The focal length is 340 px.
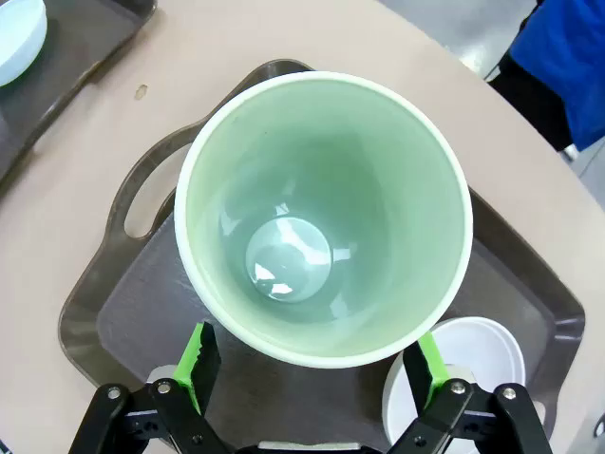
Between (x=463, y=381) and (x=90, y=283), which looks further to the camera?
(x=90, y=283)

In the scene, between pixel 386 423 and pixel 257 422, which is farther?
pixel 257 422

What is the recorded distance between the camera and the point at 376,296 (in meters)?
0.139

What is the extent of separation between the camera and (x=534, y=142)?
30.4 centimetres

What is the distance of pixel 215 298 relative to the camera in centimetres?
8.7

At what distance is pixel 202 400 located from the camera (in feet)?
0.349

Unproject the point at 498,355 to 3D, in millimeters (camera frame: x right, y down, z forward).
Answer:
(149, 98, 221)

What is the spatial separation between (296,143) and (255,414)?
0.196 m

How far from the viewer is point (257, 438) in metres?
0.224

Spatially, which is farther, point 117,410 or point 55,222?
point 55,222

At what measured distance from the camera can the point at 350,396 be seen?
9.34 inches

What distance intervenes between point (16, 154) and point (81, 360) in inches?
7.44

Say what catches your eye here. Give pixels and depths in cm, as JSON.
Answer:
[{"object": "white bowl", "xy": [483, 360], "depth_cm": 23.0}, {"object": "pale green tumbler", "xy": [322, 179], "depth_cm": 17.0}]

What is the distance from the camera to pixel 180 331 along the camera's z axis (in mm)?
232

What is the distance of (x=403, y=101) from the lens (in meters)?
0.103

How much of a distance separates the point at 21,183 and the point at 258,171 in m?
0.251

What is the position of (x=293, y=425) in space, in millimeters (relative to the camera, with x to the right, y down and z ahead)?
(-8, 148, 229)

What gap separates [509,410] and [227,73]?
300mm
